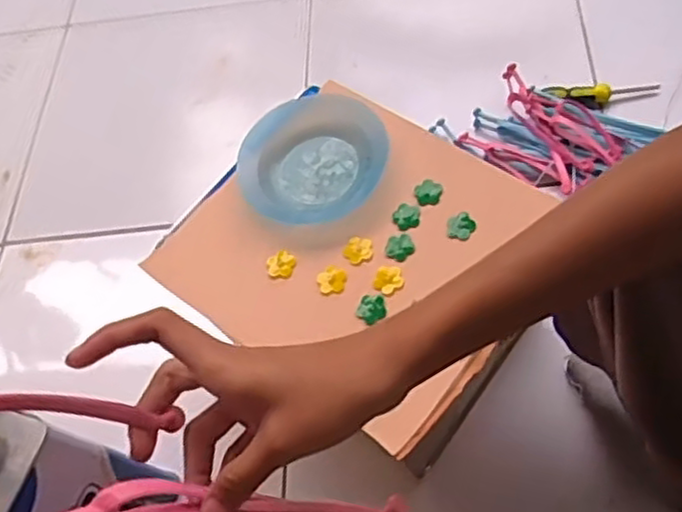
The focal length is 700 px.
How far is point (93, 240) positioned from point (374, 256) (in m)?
0.52

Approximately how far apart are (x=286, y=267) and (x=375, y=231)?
0.08m

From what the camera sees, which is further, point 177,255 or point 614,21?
point 614,21

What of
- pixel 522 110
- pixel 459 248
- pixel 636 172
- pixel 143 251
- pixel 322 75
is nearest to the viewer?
pixel 636 172

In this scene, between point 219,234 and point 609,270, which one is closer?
point 609,270

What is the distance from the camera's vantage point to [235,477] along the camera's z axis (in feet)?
1.06

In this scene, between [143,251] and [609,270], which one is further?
[143,251]

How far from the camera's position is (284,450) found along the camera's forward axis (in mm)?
313

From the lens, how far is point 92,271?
3.142 ft

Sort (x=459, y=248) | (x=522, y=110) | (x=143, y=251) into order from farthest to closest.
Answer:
(x=143, y=251)
(x=522, y=110)
(x=459, y=248)

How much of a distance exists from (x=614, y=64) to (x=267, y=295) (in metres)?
0.78

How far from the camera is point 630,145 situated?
2.589 ft

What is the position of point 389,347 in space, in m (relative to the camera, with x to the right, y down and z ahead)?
(0.022, 0.041, 0.318)

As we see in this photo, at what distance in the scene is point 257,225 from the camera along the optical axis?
0.58m

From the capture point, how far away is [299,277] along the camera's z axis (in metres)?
0.57

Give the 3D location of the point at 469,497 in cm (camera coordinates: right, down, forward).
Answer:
(12.7, 23.8, 68.7)

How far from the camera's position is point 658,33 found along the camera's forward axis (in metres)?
1.02

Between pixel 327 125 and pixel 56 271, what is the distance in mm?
502

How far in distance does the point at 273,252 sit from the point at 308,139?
4.21 inches

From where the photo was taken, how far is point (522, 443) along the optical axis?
69.5 centimetres

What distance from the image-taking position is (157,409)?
0.36 m

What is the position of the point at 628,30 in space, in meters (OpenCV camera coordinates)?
(0.439, -0.346, 1.025)

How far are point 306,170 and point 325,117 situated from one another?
4.8 cm
